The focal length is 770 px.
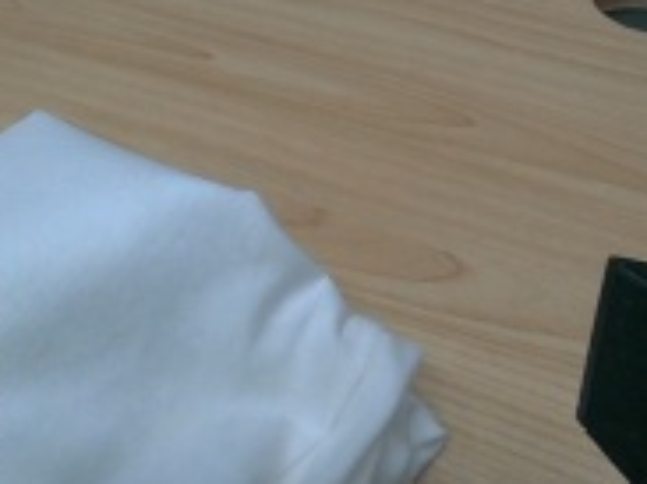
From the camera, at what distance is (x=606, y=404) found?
102 mm

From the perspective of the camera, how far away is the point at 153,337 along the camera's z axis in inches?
6.41

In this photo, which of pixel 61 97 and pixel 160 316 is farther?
pixel 61 97

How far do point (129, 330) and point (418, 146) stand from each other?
0.412 ft

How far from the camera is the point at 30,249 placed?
0.160m

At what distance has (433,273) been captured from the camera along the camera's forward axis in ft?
0.705

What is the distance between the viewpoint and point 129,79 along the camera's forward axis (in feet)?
0.900

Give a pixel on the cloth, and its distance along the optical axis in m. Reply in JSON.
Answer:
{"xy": [104, 404], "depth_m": 0.155}

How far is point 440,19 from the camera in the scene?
305 mm

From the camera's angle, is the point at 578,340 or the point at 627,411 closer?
the point at 627,411

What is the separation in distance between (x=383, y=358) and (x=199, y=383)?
1.59 inches

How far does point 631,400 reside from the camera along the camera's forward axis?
97mm

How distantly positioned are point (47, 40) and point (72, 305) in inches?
6.87

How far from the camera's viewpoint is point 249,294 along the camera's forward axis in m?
0.171

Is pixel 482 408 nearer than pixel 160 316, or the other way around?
pixel 160 316

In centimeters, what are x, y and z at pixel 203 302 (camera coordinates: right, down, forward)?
(-2.7, 1.3, 16.7)

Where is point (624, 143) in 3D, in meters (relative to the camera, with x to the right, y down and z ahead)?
(0.092, -0.031, 0.256)

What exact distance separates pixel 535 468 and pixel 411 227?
0.251ft
